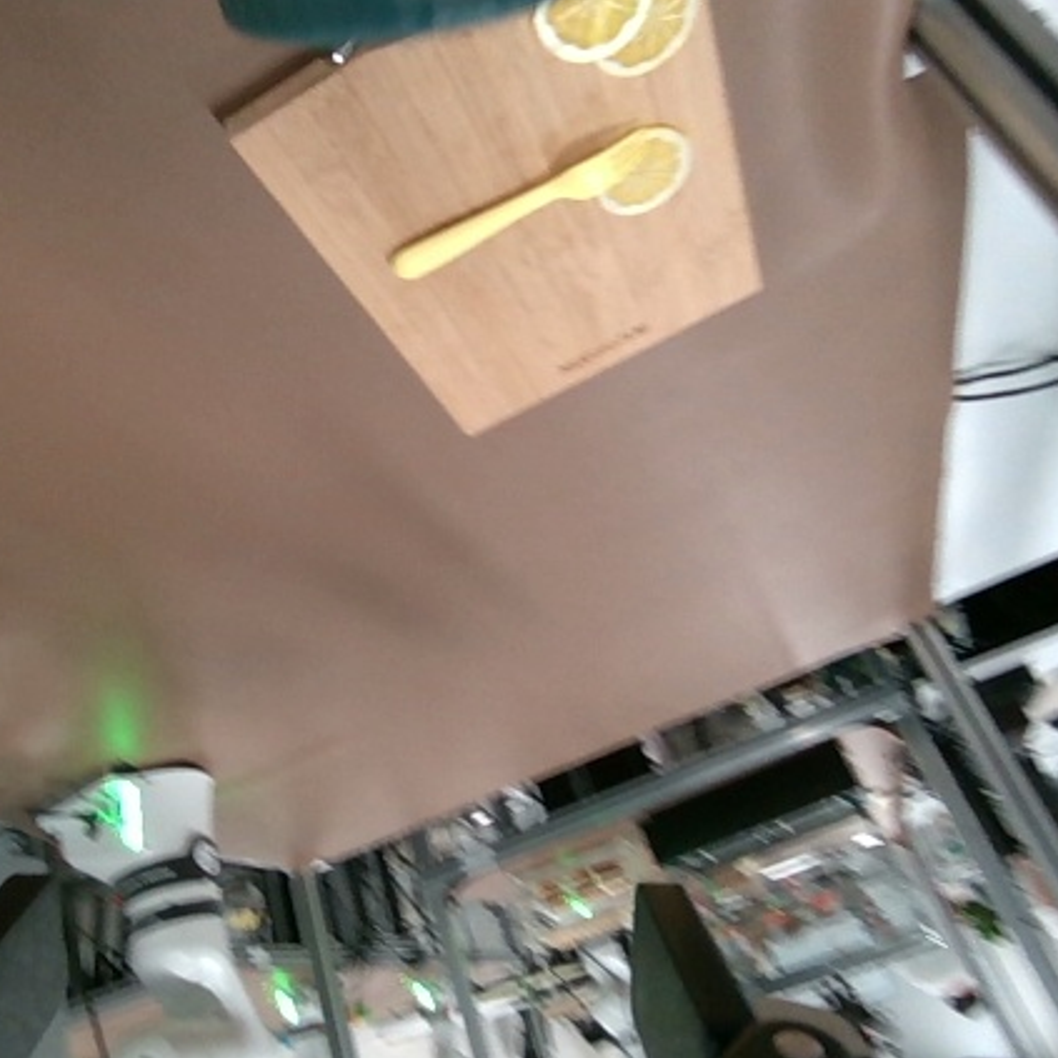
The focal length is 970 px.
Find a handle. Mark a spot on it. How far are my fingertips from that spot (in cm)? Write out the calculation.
Where the fingertips would meet: pixel (349, 934), depth ≈ 16.4 cm
Handle: pixel (456, 238), depth ≈ 56.5 cm
Ahead = object depth - fingertip depth = 56.5 - 16.4 = 40.1 cm
Right of the fingertips ≈ 3.7 cm
Down from the fingertips ≈ -25.5 cm
Distance = sqrt(ahead^2 + right^2 + down^2) = sqrt(40.1^2 + 3.7^2 + (-25.5)^2) = 47.7 cm
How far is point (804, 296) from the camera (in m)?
0.74
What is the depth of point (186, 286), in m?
0.57
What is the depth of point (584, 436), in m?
0.82
